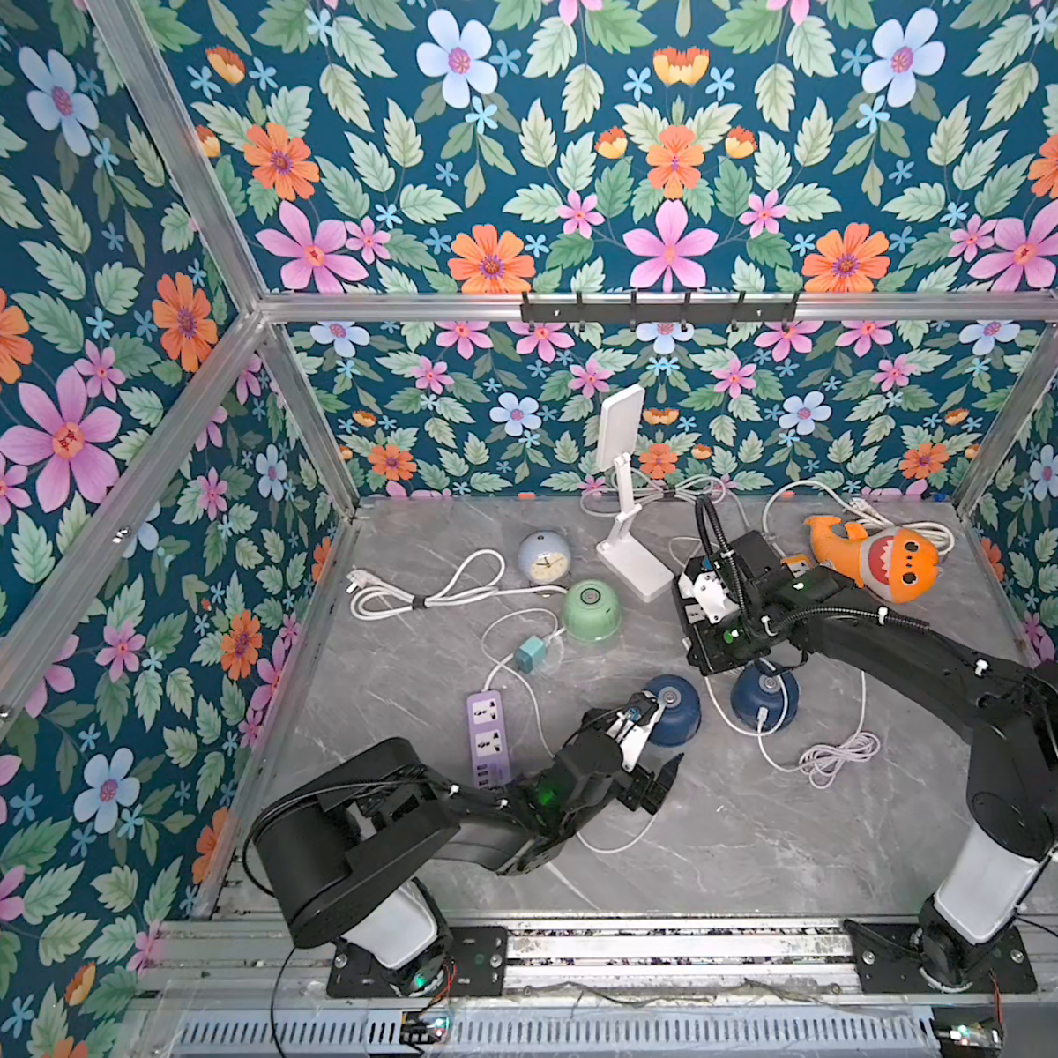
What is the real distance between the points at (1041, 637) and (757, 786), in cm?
56.4
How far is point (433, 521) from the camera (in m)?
1.190
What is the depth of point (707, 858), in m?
0.830
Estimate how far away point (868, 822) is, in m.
0.856
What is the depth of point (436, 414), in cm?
111.7
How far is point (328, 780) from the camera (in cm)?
48.6
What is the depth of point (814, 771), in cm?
88.5
